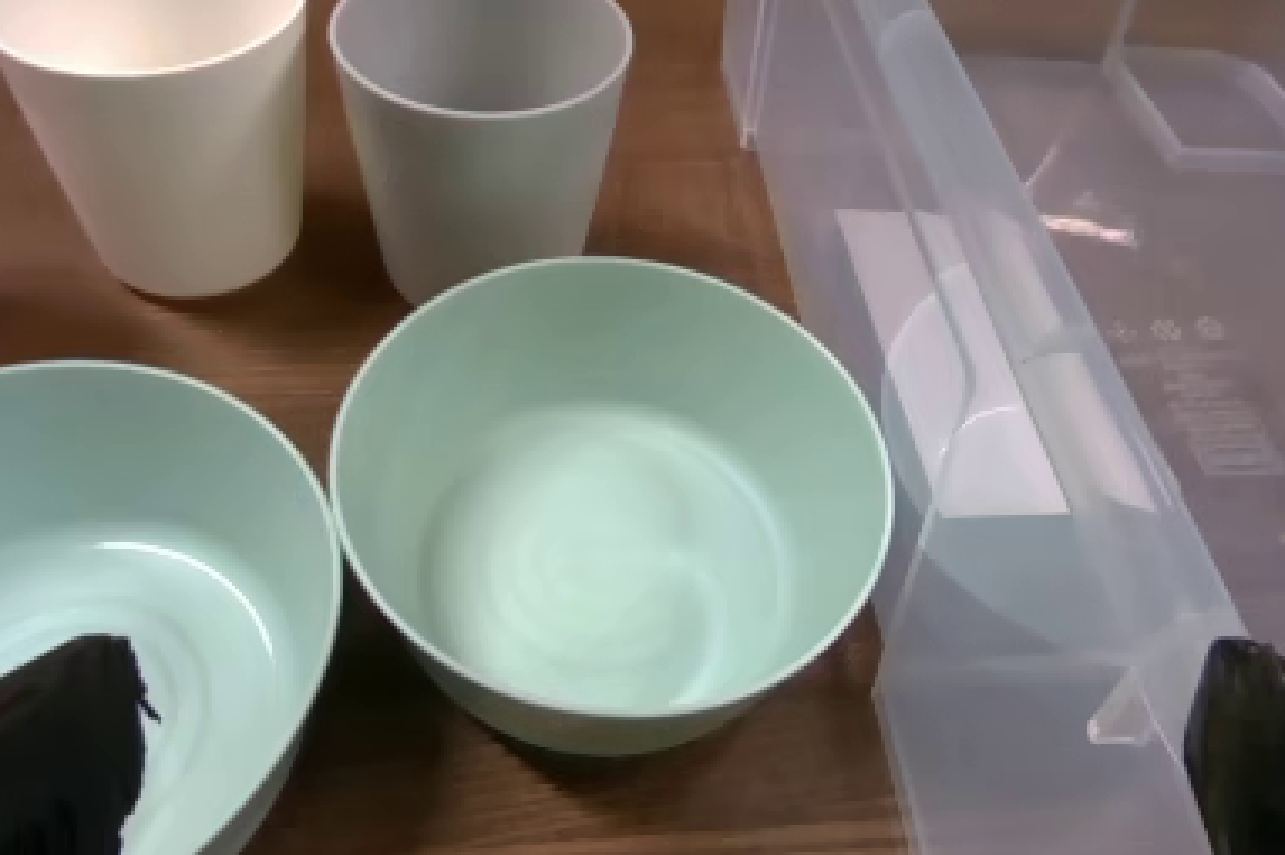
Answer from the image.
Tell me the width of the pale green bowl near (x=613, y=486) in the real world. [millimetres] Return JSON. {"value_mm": 113}
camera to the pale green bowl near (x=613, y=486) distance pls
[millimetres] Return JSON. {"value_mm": 281}
